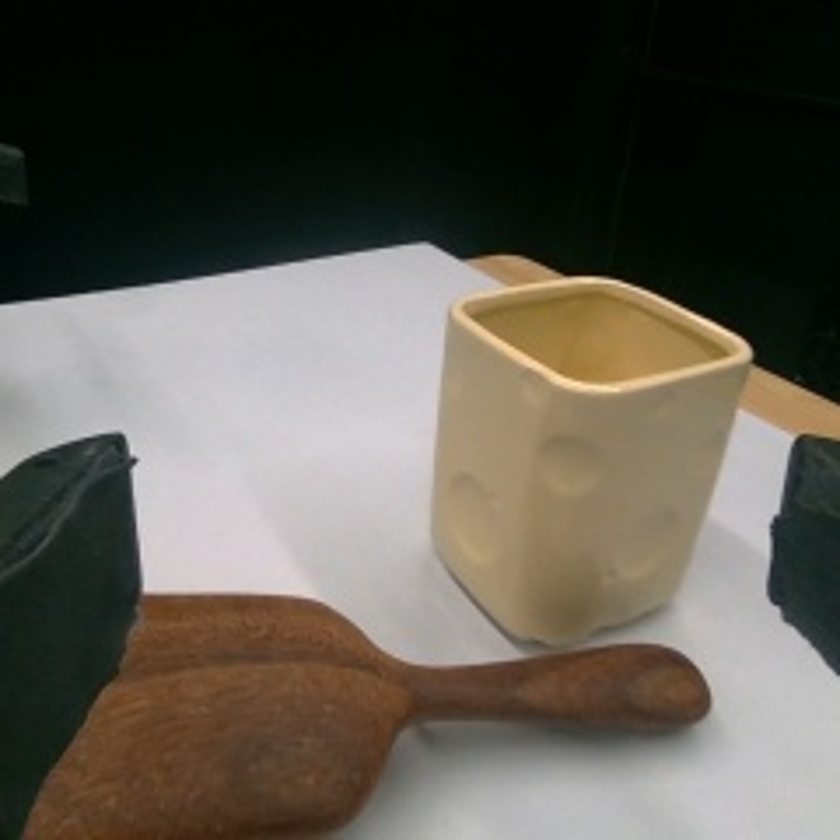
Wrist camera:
Q1. Using top-left origin pixel coordinates, which of the handle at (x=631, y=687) or the cup has the maximum vertical coordinate?
A1. the handle

Q2. Which is nearer to bumping into the top border of the picture: the cup or the handle?
A2. the cup

